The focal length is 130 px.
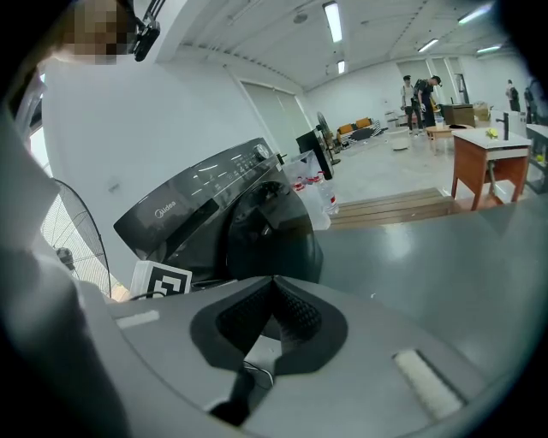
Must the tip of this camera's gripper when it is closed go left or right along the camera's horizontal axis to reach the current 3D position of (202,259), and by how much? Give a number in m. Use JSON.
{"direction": "left", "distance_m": 0.155}

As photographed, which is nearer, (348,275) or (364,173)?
(348,275)

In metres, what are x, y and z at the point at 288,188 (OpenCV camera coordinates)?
(0.059, -0.113, 0.542)

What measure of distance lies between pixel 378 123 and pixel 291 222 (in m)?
5.962

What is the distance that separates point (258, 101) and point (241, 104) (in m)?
0.865

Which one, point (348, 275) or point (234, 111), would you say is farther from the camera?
point (234, 111)

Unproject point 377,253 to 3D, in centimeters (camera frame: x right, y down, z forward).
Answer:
(64.5, 24.5, 67.6)

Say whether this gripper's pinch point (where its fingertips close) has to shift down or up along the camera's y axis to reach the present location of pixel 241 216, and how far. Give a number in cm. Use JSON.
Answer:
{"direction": "up", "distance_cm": 5.0}

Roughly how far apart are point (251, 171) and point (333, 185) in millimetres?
2263

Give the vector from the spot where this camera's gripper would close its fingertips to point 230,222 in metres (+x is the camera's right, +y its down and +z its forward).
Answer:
(-0.102, -0.034, 0.202)

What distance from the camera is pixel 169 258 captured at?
0.207 m

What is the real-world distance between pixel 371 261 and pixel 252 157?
2.825ft

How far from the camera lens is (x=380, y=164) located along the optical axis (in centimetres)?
203.7

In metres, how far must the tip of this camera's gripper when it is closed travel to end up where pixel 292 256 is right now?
0.396

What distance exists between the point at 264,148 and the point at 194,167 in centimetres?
29.6

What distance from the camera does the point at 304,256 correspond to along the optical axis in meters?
0.558

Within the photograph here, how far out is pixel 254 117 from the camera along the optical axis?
1700 millimetres

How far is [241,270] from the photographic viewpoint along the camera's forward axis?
0.992 ft

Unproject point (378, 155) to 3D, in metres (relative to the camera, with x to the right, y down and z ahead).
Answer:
(2.436, -1.405, 2.395)

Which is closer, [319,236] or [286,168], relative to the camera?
[319,236]

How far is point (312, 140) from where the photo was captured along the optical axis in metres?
2.268

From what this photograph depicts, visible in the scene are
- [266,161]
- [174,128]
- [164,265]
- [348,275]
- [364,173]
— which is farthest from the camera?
[364,173]

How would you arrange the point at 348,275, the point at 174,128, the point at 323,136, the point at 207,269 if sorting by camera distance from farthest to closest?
the point at 323,136
the point at 174,128
the point at 348,275
the point at 207,269

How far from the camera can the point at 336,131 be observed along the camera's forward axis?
15.317 ft

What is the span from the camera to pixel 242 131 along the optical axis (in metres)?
1.478

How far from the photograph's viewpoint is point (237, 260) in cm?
29.9

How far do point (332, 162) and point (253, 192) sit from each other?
3667mm
